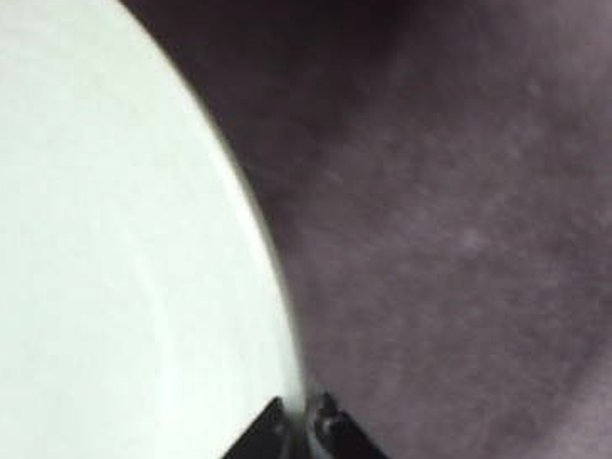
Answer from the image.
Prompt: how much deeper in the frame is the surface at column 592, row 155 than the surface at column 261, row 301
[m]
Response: About 0.063m.

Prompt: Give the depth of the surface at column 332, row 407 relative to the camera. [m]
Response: About 0.124m.

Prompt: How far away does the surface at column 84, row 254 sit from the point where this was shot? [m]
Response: About 0.173m.

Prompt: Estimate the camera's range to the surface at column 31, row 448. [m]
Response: About 0.184m.

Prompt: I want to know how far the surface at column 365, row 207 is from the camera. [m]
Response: About 0.228m.

